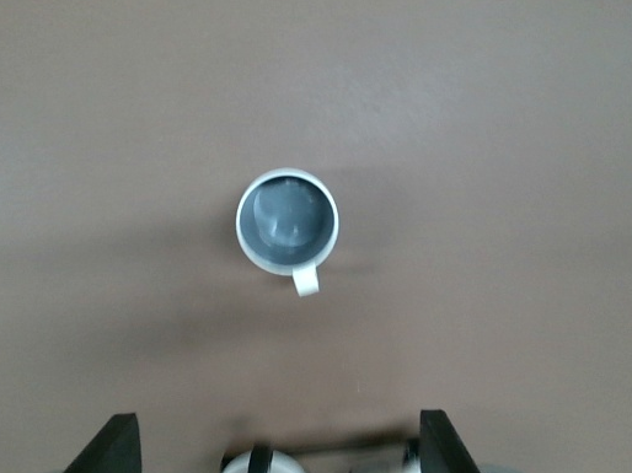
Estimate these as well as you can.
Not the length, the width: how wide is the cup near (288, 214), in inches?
3.7
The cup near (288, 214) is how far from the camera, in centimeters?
46.4
